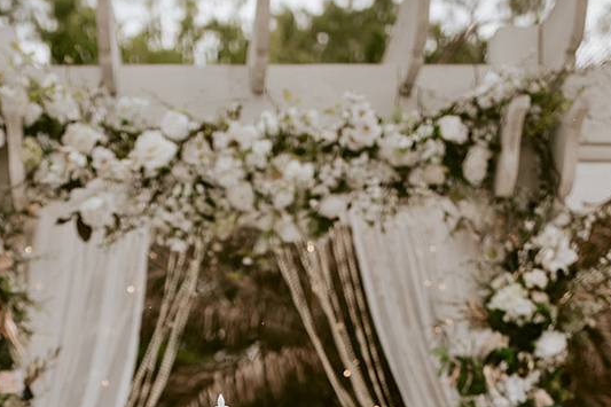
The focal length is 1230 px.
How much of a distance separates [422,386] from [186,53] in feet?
20.8

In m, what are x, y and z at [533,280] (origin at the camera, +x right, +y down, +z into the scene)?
(0.80, 0.27, 4.40)

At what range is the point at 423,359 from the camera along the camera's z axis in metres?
4.68

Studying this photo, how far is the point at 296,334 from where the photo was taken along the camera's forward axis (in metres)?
6.97

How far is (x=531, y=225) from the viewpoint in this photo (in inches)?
181

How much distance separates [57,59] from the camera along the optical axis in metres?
5.98

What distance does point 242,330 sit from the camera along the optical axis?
23.1ft

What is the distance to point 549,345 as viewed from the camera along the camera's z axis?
4401 millimetres

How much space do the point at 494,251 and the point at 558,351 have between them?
425 millimetres

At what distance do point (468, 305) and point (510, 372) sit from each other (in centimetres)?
29

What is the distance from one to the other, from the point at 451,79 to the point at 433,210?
1.65 ft

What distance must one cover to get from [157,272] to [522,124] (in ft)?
9.15

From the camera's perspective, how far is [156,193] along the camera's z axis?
4.41 metres

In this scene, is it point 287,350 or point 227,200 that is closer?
point 227,200

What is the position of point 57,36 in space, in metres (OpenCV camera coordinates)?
(-1.82, -1.23, 9.01)

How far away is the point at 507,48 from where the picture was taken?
4.68 metres

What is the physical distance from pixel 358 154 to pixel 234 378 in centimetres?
271

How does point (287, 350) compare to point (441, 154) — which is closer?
point (441, 154)

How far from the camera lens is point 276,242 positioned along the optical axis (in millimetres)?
4477

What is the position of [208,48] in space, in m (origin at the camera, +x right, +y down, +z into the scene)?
(-0.86, -1.36, 10.85)
